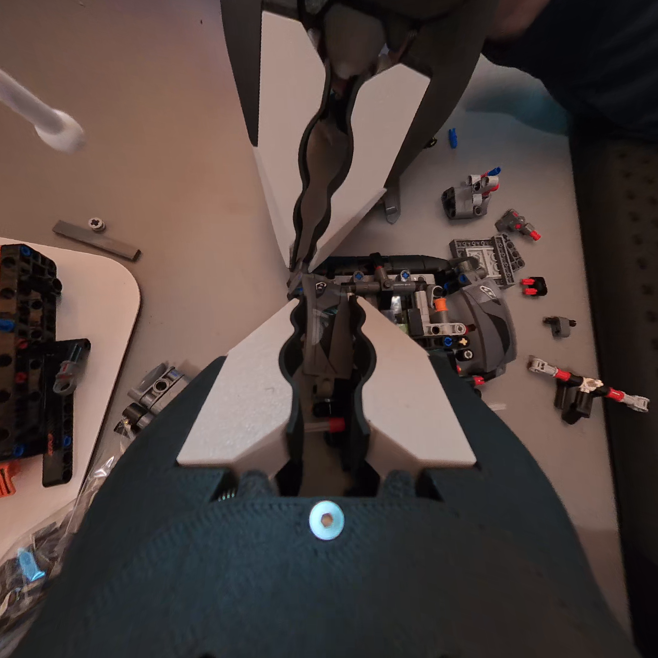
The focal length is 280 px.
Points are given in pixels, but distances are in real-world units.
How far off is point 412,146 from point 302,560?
0.467 feet

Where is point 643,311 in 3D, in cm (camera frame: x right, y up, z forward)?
(23.4, 1.3, 20.5)

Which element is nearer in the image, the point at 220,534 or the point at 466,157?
the point at 220,534

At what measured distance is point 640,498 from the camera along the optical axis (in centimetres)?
18.1

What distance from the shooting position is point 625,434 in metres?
0.192

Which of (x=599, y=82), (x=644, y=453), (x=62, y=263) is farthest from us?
(x=599, y=82)

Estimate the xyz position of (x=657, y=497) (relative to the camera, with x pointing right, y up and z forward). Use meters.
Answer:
(0.210, -0.108, 0.177)

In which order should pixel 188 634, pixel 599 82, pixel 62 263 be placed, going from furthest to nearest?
pixel 599 82 > pixel 62 263 > pixel 188 634

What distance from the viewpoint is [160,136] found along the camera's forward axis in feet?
0.636

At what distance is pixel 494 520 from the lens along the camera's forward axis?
5.3 centimetres

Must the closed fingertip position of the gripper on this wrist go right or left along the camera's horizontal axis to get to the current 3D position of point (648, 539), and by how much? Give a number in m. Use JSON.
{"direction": "right", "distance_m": 0.202}

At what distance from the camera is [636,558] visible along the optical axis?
17.6 centimetres

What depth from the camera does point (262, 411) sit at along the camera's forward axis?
7.4 centimetres

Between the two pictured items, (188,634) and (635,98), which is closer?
(188,634)

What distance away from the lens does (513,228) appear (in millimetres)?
220

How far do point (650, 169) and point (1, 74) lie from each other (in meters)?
0.409

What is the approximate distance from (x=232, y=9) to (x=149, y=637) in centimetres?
16.1

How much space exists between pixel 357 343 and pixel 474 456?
52 millimetres

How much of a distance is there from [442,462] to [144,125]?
26.7 centimetres

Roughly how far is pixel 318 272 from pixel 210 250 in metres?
0.073

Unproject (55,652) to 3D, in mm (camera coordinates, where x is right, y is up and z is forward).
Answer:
(-37, -43, 37)

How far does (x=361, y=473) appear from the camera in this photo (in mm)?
164

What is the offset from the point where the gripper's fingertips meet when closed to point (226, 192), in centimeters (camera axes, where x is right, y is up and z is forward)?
(-7.2, 8.0, 4.1)

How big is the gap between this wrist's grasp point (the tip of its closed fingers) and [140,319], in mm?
114

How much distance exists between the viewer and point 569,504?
183mm

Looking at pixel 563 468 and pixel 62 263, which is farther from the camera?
pixel 563 468

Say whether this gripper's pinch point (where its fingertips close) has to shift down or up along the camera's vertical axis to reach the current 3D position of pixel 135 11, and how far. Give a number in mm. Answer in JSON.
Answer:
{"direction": "up", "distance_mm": 232}
